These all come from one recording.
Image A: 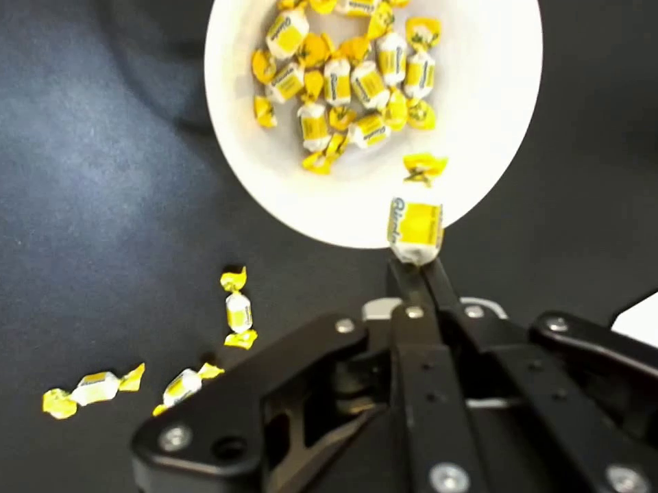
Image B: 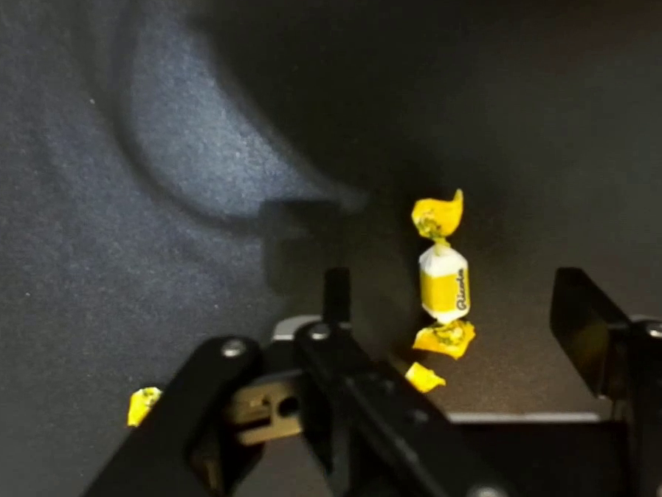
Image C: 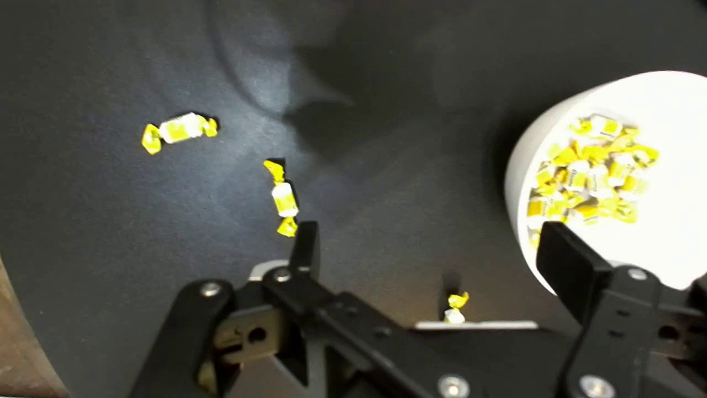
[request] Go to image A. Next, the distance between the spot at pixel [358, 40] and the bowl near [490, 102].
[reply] 8.0 cm.
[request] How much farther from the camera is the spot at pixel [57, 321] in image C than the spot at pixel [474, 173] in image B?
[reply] 14.8 cm.
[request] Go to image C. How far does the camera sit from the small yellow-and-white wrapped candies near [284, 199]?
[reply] 30.0 cm.
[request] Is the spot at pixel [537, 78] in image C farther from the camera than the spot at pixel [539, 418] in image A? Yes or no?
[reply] Yes.
